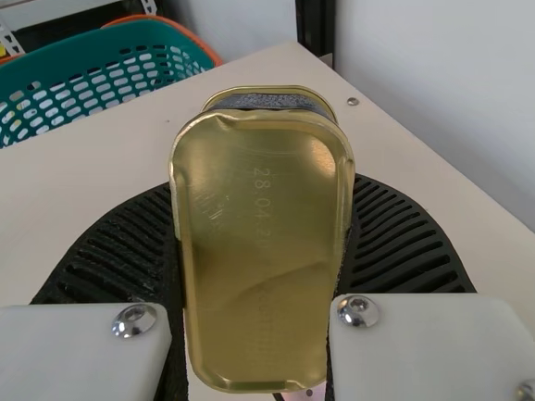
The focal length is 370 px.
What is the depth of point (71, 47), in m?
0.650
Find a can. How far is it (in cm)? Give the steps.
Location: (264, 252)
Opposite edges: (179, 240), (344, 240)
Span in the image = 344 - 179 = 165 px
Actual span ≈ 4.3 cm
Depth = focal length × actual span / span in the image = 370 × 4.3 / 165 = 9.6 cm
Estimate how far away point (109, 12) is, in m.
1.108
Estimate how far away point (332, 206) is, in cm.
9.3
